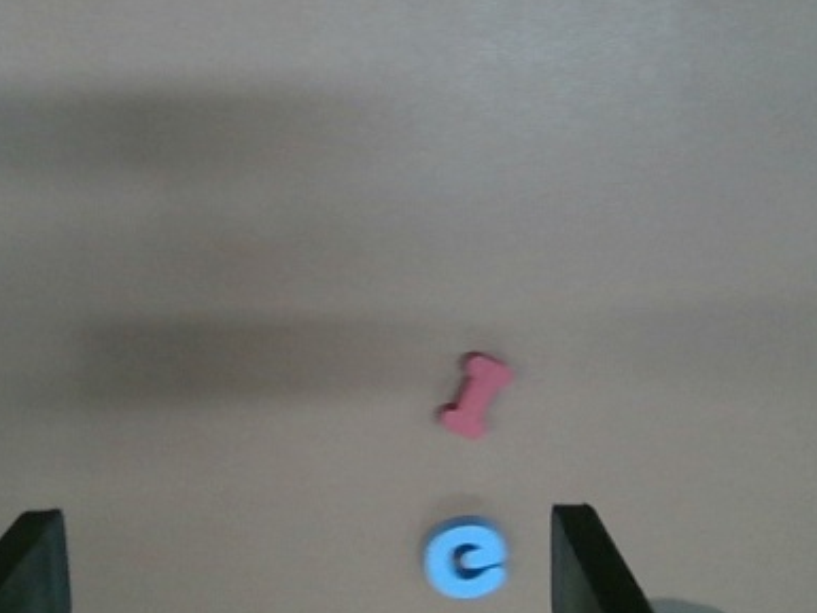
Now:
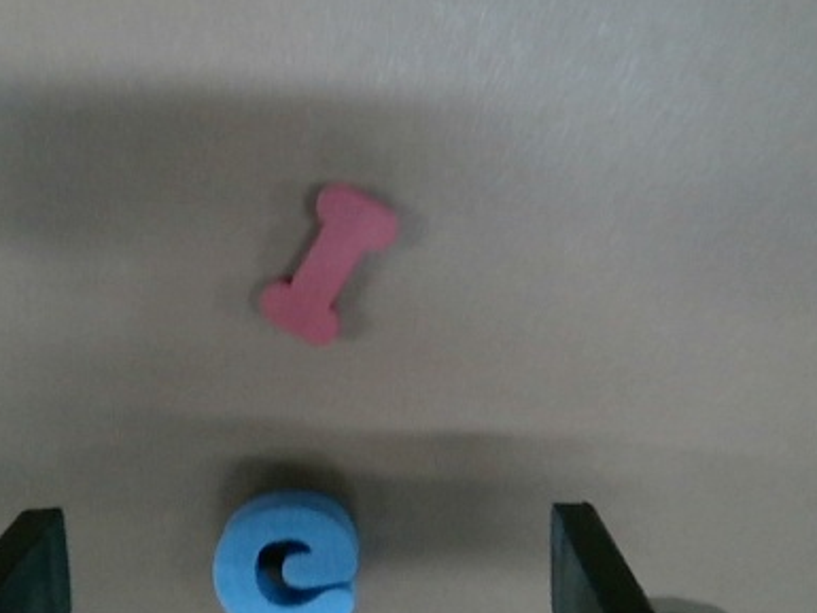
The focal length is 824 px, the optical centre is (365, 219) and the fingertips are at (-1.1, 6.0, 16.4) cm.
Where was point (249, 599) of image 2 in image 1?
[445, 578]
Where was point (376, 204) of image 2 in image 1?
[502, 363]
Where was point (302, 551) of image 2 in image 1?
[475, 549]
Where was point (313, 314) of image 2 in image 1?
[471, 424]
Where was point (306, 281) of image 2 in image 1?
[465, 406]
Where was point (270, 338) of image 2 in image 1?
[445, 437]
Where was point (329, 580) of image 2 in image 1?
[491, 562]
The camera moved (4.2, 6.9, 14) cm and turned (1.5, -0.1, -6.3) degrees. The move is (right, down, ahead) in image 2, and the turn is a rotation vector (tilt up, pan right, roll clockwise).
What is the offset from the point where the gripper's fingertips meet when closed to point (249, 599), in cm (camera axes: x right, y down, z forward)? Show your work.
Match in image 1: (445, 578)
Lens distortion: small
Without the rotation = (445, 578) rotated by (-1.5, 0.1, 6.3) degrees = (406, 611)
Parallax in x = 406 - 249 = 157 px
Pixels from centre = 406 - 365 = 41 px
Depth = (focal length * move right - pixels from centre * move ahead) / parallax = (824 * 4.2 - 41 * 14) / 157 = (3460.8 - 574) / 157 = 2886.8 / 157 = 18.4 cm
Right of the camera = (x - centre x) * depth / focal length = (249 - 365) * 18.4 / 824 = -2.6 cm
Down from the camera = (y - centre y) * depth / focal length = (599 - 219) * 18.4 / 824 = 8.5 cm
Offset = (right, down, depth) - fingertips = (-2.6, 8.5, 18.4) - (-1.1, 6.0, 16.4) = (-1.5, 2.5, 2.0) cm
Between the fingers? no
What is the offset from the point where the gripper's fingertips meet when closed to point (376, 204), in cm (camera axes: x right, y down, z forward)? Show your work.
Match in image 1: (502, 363)
Lens distortion: small
Without the rotation = (502, 363) rotated by (-1.5, 0.1, 6.3) degrees = (486, 400)
Parallax in y = 400 - 204 = 196 px
Pixels from centre = 400 - 219 = 181 px
Depth = (focal length * move down - pixels from centre * move ahead) / parallax = (824 * 6.9 - 181 * 14) / 196 = (5685.6 - 2534) / 196 = 3151.6 / 196 = 16.1 cm
Right of the camera = (x - centre x) * depth / focal length = (376 - 365) * 16.1 / 824 = 0.2 cm
Down from the camera = (y - centre y) * depth / focal length = (204 - 219) * 16.1 / 824 = -0.3 cm
Offset = (right, down, depth) - fingertips = (0.2, -0.3, 16.1) - (-1.1, 6.0, 16.4) = (1.3, -6.3, -0.3) cm
Between the fingers? no
